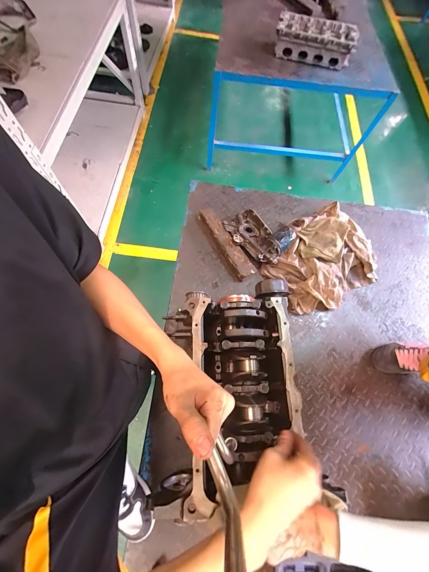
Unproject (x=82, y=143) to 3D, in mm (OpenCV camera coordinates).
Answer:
(-1038, -1119, 1861)

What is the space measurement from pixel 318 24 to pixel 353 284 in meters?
1.603

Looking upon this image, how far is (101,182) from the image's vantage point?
6.049 ft

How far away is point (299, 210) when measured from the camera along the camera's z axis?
1043 millimetres

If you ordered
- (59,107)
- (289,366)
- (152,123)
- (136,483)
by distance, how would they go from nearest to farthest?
(289,366)
(136,483)
(59,107)
(152,123)

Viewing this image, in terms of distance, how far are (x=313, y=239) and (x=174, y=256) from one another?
3.172 feet

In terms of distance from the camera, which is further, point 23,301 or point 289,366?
point 289,366

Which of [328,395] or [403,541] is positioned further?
[328,395]

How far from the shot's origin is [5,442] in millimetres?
246

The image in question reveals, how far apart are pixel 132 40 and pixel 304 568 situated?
327.9 cm

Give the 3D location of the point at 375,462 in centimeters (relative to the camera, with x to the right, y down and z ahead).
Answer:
(48.3, 52.9, 70.9)

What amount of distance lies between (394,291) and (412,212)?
37.9 cm

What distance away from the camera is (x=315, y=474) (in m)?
0.318

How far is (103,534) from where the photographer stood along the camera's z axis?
0.378m

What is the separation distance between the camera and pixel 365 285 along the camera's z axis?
0.910 metres

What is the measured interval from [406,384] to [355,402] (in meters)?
0.193

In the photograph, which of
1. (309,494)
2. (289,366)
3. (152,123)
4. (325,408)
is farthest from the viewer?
(152,123)

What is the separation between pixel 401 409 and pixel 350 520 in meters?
0.589

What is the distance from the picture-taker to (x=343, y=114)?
6.312 ft

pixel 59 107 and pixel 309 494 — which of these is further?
pixel 59 107

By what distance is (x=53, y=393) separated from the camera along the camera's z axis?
0.948 ft

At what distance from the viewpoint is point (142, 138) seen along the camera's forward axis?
214.8 cm

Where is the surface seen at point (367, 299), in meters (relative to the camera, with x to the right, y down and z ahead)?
(0.583, 0.050, 0.898)
